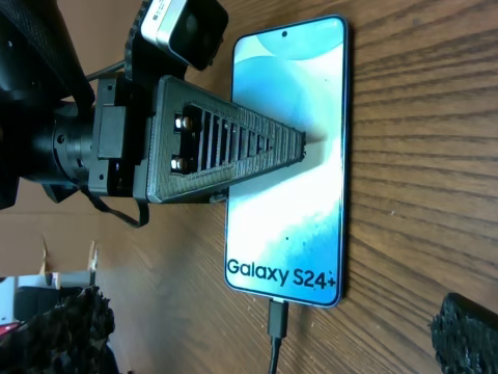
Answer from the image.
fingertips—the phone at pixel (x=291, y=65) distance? I estimate 149 millimeters.
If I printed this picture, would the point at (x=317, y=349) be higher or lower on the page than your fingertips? In the picture, the point at (x=317, y=349) appears lower than the fingertips.
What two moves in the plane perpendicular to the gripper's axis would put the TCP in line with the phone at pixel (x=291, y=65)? Shift 7 millimeters right and 53 millimeters up.
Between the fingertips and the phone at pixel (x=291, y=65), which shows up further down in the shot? The fingertips are further down in the shot.
